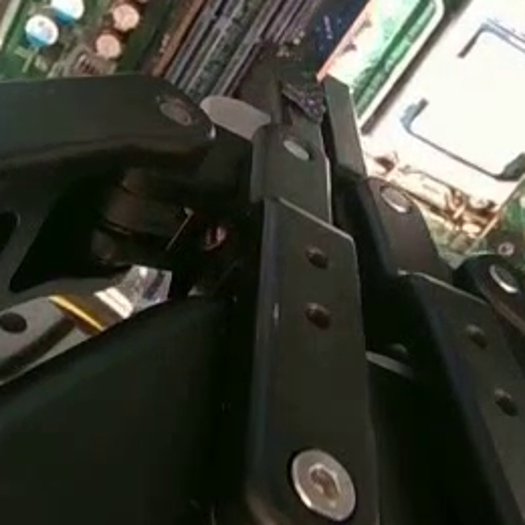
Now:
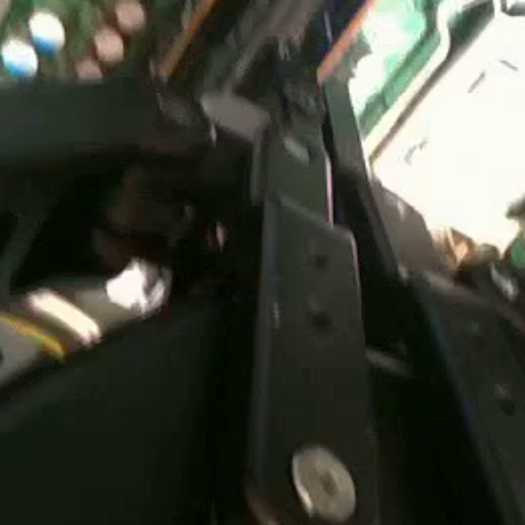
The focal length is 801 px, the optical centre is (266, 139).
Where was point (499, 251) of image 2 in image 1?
[495, 207]
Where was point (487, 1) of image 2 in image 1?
out of view
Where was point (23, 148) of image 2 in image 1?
on the gripper
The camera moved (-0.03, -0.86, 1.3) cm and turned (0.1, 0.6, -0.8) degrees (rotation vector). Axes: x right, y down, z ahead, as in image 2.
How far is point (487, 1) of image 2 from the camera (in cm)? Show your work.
Same point in image 1: out of view, so can't triangulate
Estimated depth ≈ 18.3 cm
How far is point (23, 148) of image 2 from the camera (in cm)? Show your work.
Same point in image 1: it moves with the camera, so can't triangulate
Estimated depth ≈ 8.9 cm
